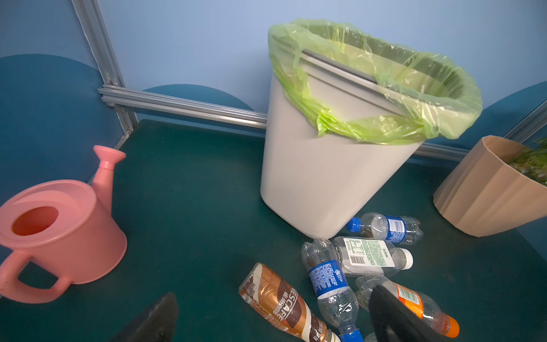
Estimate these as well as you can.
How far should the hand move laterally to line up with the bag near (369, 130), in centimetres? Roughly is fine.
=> 11 cm right
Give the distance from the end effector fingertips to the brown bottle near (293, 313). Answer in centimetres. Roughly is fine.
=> 22 cm
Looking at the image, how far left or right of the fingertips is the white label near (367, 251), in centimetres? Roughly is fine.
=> 19 cm right
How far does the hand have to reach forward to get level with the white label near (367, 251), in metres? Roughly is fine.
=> 0.22 m
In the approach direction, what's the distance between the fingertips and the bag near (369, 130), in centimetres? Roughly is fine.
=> 15 cm
